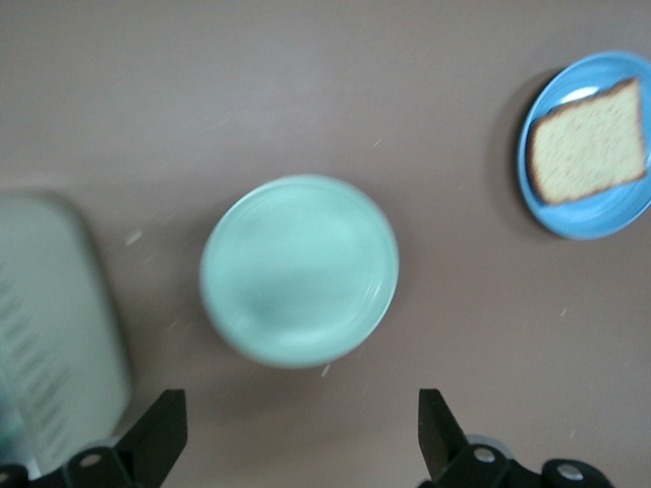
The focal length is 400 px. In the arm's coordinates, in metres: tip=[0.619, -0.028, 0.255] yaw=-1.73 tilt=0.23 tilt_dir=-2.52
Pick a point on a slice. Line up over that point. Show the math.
Slice: pixel (587, 141)
Where the gripper would land: (277, 247)
Gap right in the picture ≈ 0.339 m
Gap up in the picture ≈ 0.103 m
Picture right, in the arm's axes = (cos(yaw), sin(yaw)) = (cos(-1.73), sin(-1.73)) = (-0.159, -0.987)
Picture up, in the arm's axes = (-sin(yaw), cos(yaw)) = (0.987, -0.159)
Move = gap right × picture right + gap up × picture up = 0.339 × (-0.159, -0.987) + 0.103 × (0.987, -0.159) = (0.048, -0.351) m
New position = tip + move = (0.619, -0.028) + (0.048, -0.351) = (0.667, -0.379) m
Distance to move = √(0.048² + (-0.351)²) = 0.354 m
Lined up already (within 0.02 m)? 0.354 ≥ 0.02, so no
